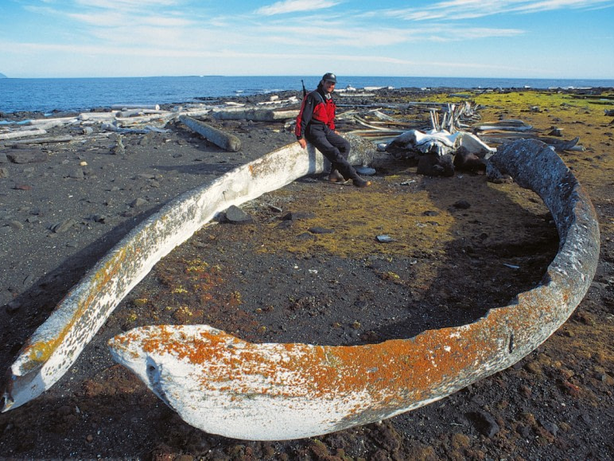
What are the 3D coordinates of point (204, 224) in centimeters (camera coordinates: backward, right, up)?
(-468, -121, 7)

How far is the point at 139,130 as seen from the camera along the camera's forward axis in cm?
1274

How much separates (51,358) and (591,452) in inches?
105

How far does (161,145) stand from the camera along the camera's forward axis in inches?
406

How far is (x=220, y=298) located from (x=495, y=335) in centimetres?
202

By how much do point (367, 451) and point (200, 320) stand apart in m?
1.53

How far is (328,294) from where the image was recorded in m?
3.29

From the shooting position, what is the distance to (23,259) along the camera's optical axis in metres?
3.89

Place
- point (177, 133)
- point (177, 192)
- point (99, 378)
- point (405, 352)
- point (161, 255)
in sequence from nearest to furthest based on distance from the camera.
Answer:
point (405, 352), point (99, 378), point (161, 255), point (177, 192), point (177, 133)

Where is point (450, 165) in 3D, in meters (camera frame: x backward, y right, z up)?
(-7.17, 2.56, 1.16)

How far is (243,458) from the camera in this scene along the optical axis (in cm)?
185

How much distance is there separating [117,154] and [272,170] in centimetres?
486

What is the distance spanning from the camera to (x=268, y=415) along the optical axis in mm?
1655

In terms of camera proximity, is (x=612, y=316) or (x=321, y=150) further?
(x=321, y=150)

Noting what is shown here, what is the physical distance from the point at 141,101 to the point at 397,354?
40658 mm

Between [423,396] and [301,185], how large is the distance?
5153 millimetres

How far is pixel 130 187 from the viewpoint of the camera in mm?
6342

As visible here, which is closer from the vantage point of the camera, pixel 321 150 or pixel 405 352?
pixel 405 352

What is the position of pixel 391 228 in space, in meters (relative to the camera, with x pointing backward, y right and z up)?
(-4.67, 0.98, 0.02)

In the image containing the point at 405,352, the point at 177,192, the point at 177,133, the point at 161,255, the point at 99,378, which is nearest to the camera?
the point at 405,352

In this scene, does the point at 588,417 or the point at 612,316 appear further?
the point at 612,316

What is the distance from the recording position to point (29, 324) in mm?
2915

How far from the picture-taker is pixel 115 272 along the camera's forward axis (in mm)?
2919
